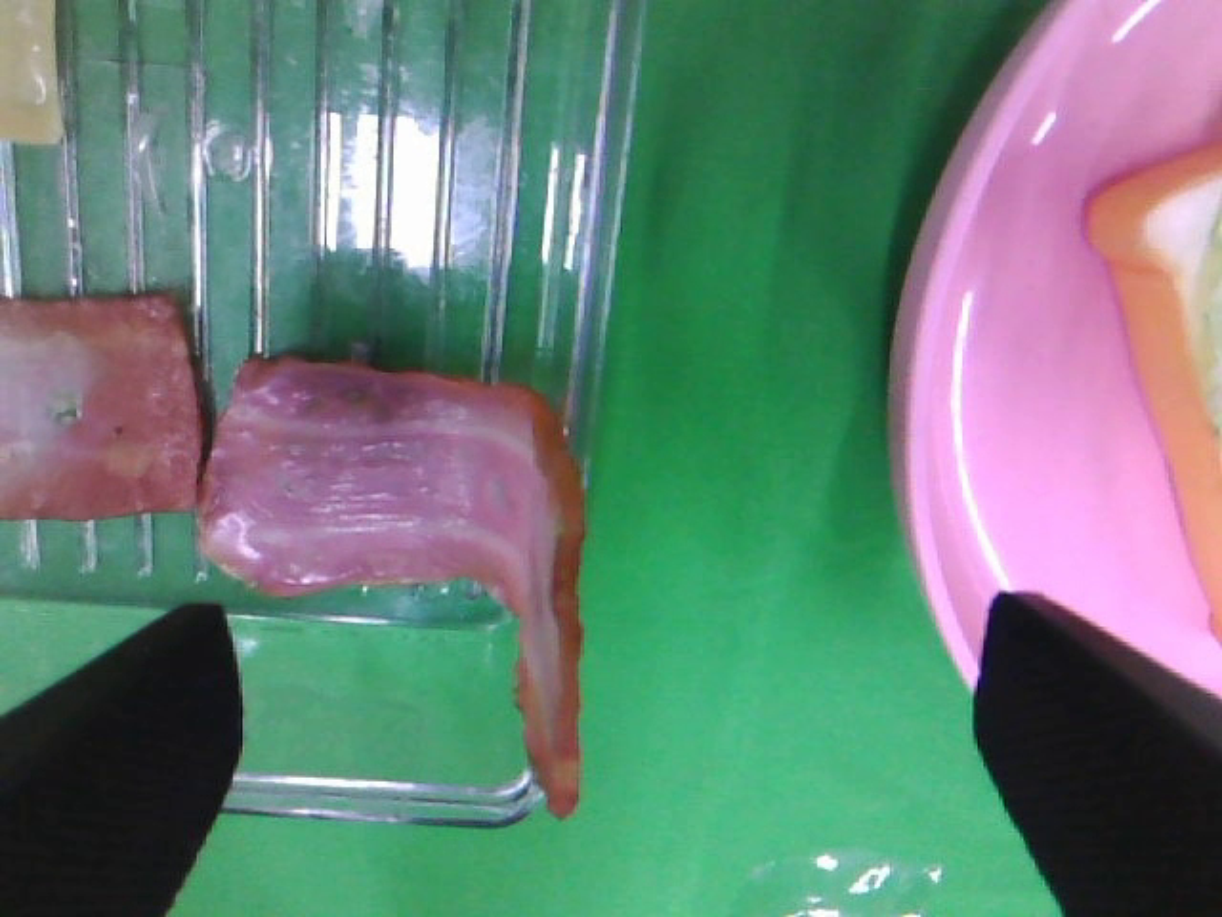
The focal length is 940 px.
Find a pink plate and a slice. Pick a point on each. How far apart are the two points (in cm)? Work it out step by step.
Pink plate: pixel (1033, 486), depth ≈ 19.6 cm
Slice: pixel (100, 400), depth ≈ 17.7 cm
Gap in the image plane ≈ 18.3 cm
Depth gap = 19.6 − 17.7 = 1.9 cm
Distance = √(gap in the image plane² + depth gap²) = √(18.3² + 1.9²) = 18.4 cm
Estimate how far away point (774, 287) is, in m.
0.186
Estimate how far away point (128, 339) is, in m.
0.175
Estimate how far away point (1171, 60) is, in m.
0.170
